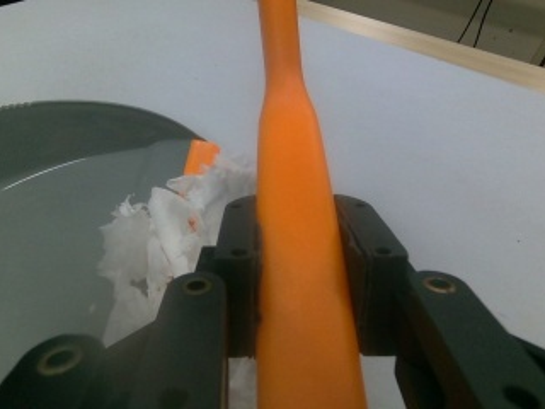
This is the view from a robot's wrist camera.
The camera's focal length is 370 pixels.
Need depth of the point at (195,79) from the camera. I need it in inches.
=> 11.0 inches
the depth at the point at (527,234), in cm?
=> 18.7 centimetres
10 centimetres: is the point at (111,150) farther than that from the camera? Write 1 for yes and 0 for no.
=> 1
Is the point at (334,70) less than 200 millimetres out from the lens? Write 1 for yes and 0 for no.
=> 0
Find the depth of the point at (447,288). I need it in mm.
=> 70 millimetres
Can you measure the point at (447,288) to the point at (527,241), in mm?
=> 146 millimetres
